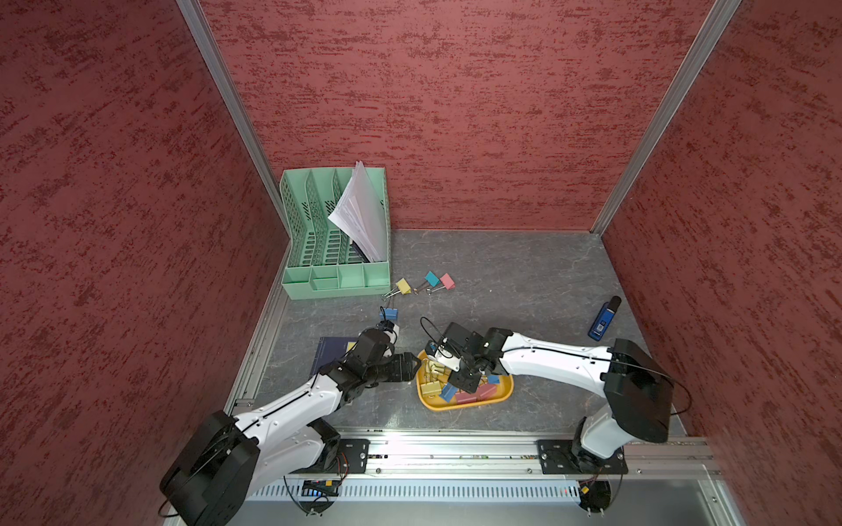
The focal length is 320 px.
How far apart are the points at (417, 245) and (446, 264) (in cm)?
14.2
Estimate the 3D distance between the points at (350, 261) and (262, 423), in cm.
70.6
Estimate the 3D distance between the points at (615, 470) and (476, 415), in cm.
33.1
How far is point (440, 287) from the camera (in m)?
1.055
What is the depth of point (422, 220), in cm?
123.5
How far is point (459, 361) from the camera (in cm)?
75.8
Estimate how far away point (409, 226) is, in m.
1.265
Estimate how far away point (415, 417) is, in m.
0.812
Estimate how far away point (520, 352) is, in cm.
55.9
